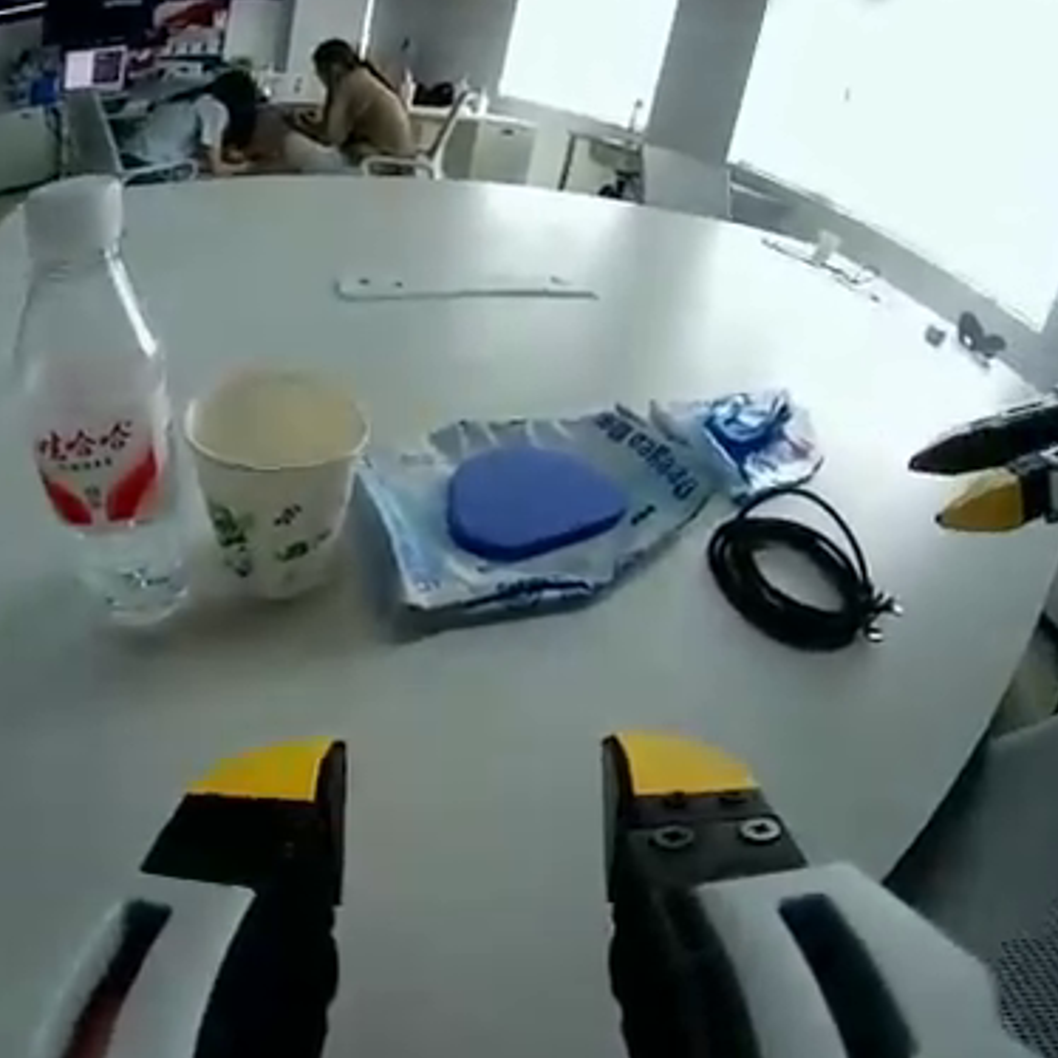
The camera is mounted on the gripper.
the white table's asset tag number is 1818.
Q: Based on this photo, what's the distance between the white table at (487,657) and the blue tissue pack at (756,431) in millimetres?
A: ~292 millimetres
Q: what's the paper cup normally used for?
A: holding drinks
Q: What's the camera's distance to the white table at (487,657) in millimetres?
A: ~246 millimetres
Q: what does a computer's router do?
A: passes data between networks
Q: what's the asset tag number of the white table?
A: 1818
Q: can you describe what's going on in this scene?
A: a gripper with yellow tips is facing a white table that has a plastic bottle, a paper cup, a crinkled blue and white packet with a flat blue object on it, and a coiled black cable. in the background, two people are sitting near a desk, and bright windows light the room.
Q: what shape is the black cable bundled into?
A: a round coil
